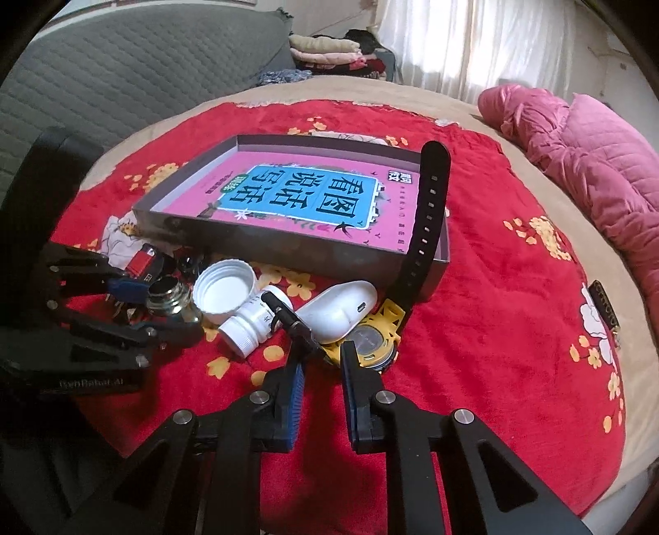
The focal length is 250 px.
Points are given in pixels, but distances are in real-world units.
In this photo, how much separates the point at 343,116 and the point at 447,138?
235mm

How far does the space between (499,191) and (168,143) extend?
2.068 ft

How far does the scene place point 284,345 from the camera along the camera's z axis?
15.7cm

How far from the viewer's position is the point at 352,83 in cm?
103.2

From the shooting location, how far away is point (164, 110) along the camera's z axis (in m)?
0.622

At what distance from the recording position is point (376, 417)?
0.071m

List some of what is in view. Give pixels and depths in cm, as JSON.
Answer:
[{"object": "white earbud case", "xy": [341, 309], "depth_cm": 13.8}, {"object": "yellow wristwatch", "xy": [370, 341], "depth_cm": 14.6}, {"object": "pink book", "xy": [312, 197], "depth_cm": 25.7}, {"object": "shallow grey box", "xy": [288, 243], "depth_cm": 17.8}, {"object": "red floral blanket", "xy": [494, 288], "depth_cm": 19.2}]

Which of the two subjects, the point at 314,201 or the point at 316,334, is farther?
the point at 314,201

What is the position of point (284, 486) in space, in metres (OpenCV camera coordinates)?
(-0.021, 0.105, 0.098)

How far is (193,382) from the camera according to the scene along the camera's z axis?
132 mm

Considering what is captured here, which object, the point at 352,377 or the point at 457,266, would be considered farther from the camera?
the point at 457,266

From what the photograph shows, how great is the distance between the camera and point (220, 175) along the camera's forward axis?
0.300 m

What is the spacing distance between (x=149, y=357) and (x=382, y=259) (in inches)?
5.97

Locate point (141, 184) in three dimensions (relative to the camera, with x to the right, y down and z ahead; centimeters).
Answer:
(-29.0, -15.4, 30.2)

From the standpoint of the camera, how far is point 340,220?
0.757 feet

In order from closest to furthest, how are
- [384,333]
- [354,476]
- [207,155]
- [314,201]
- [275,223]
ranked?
[354,476] → [384,333] → [275,223] → [314,201] → [207,155]

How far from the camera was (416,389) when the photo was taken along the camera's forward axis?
0.136 metres

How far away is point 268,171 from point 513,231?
321 millimetres
